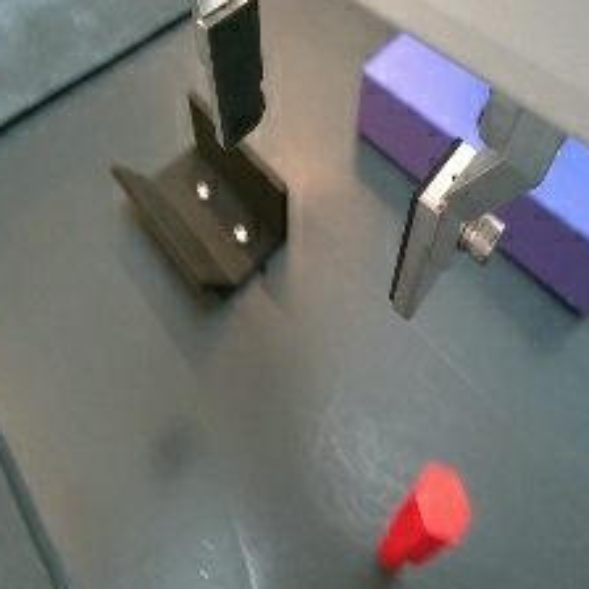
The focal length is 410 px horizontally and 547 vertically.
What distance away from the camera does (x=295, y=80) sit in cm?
43.3

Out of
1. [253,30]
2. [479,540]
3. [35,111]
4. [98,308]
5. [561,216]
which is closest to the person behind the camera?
[253,30]

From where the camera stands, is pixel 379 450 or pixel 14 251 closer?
pixel 379 450

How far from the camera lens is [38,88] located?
0.407 m

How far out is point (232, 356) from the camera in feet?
0.992

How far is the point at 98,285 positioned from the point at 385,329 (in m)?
0.227

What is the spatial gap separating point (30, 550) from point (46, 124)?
11.99 inches

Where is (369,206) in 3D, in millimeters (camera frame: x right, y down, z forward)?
(66, -59, 362)

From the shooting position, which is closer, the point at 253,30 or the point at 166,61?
the point at 253,30

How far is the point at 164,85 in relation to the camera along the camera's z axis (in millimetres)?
429

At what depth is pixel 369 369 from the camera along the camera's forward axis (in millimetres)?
299

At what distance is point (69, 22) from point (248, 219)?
0.866 ft

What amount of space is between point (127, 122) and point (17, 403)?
0.223 m

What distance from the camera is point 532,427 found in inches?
11.13

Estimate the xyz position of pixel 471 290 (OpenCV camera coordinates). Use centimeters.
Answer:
(14.2, -0.2, 32.7)

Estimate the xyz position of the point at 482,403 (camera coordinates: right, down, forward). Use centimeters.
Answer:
(13.3, 5.8, 28.9)

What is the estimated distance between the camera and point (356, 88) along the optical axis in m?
0.429

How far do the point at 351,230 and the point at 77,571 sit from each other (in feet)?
0.870

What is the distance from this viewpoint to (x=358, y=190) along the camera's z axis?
14.56 inches

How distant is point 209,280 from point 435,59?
0.825 feet

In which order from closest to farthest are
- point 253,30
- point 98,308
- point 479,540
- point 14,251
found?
point 253,30 → point 479,540 → point 98,308 → point 14,251

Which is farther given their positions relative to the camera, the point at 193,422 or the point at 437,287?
the point at 437,287

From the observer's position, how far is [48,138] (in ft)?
1.296
